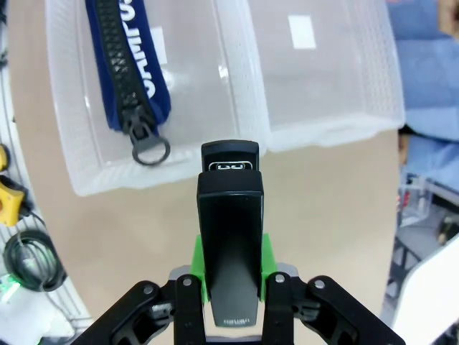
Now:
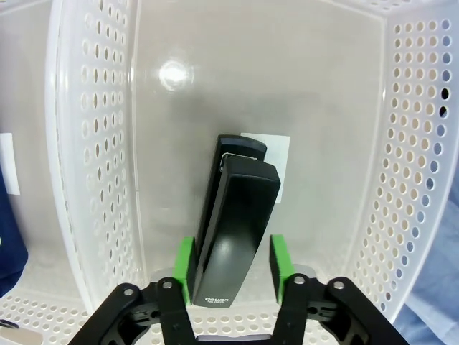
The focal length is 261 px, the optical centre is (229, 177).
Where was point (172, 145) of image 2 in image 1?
[260, 24]
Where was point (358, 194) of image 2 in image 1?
[352, 44]
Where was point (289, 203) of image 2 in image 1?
[320, 49]
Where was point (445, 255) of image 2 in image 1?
[424, 87]
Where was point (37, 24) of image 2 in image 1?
out of view
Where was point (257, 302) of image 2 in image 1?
[322, 117]
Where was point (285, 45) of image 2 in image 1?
out of view
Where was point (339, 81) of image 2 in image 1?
out of view
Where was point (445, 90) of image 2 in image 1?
out of view
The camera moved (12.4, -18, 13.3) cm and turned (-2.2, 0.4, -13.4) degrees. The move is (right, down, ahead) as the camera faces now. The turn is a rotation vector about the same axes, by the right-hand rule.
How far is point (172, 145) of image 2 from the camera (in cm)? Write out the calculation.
In image 1: (260, 24)
Lens distortion: too large to triangulate
Depth ≈ 16.8 cm
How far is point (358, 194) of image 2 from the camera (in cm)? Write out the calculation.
In image 1: (352, 44)
Lens distortion: too large to triangulate
Depth ≈ 19.4 cm
